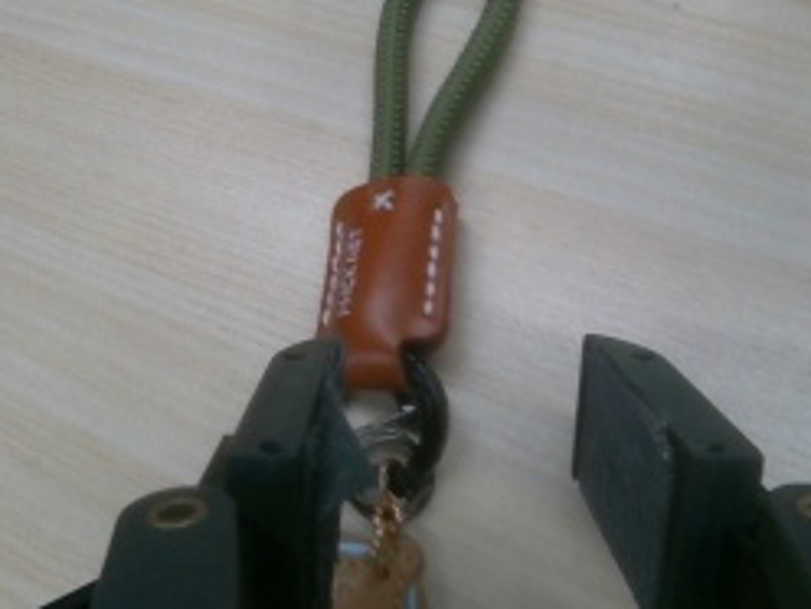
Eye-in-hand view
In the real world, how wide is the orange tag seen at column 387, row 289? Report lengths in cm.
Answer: Best guess: 2.3 centimetres.
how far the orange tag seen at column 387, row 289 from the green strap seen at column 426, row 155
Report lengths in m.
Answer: 0.032 metres or so.
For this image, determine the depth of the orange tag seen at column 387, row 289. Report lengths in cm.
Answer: I'd estimate 13.0 centimetres.
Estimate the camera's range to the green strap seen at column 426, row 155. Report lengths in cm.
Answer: Somewhere near 14.3 centimetres.
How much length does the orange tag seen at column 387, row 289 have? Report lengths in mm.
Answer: It measures roughly 40 millimetres.
